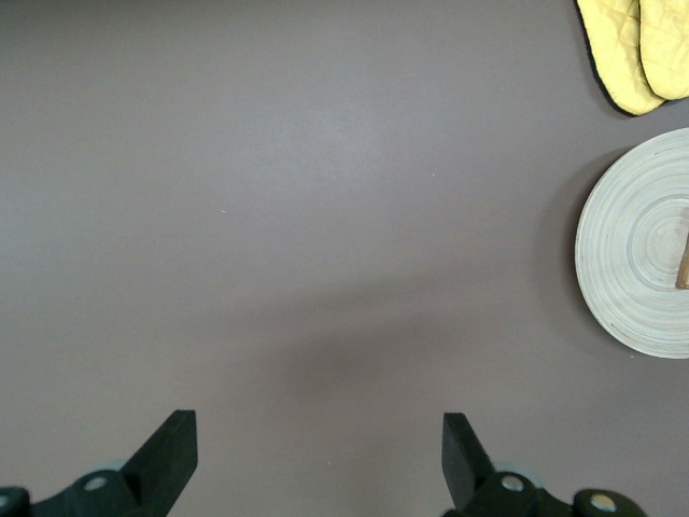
What's the camera's distance to the surface at (463, 198) in centimetres? Round it. Just the number.
=> 55
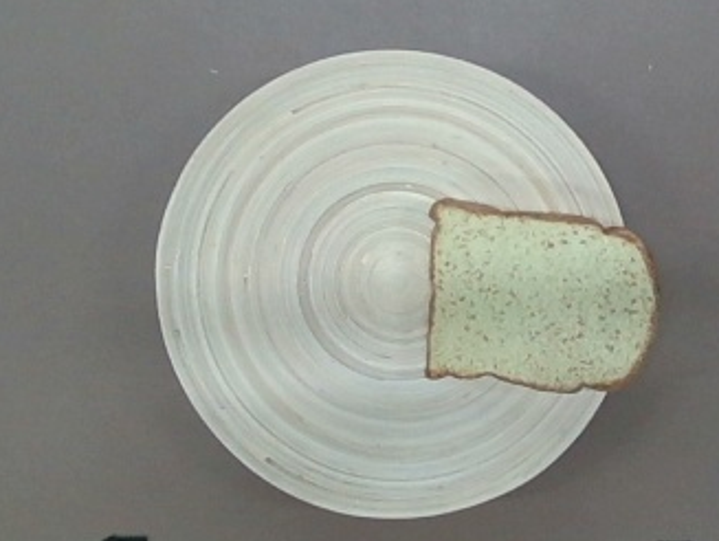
What's the camera's distance to the surface at (451, 480) in centimetres? Round it. Just the number.
=> 56
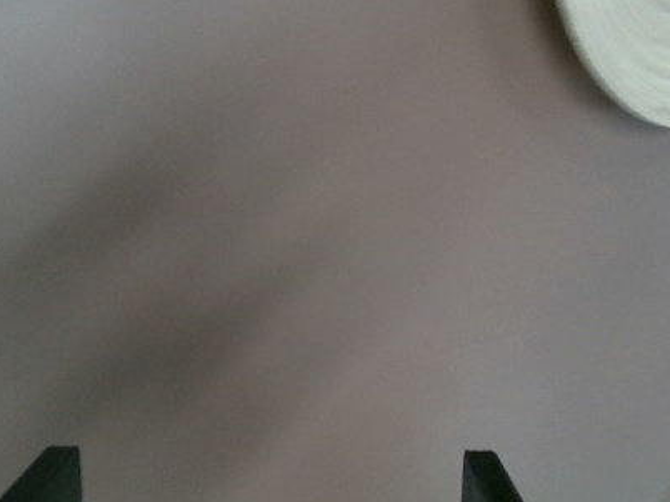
What's the camera's distance to the surface at (480, 190) in centimetres? Round it. Just the number.
=> 45
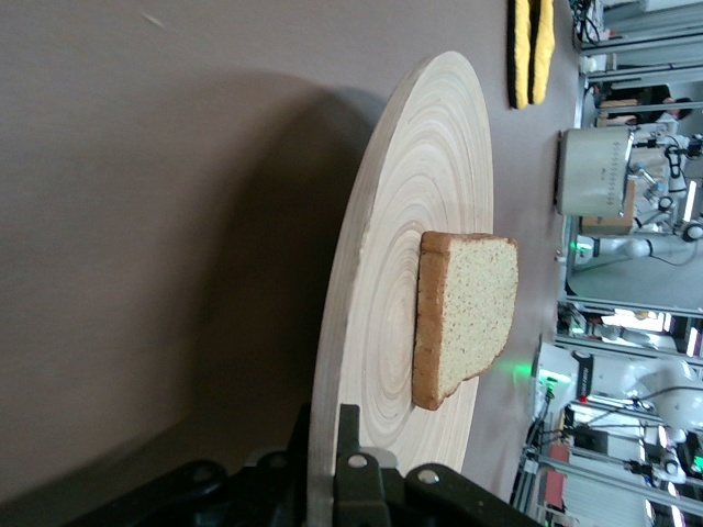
What's the camera's distance to the surface at (86, 378) in centimetres? Round it. Just the number.
=> 11
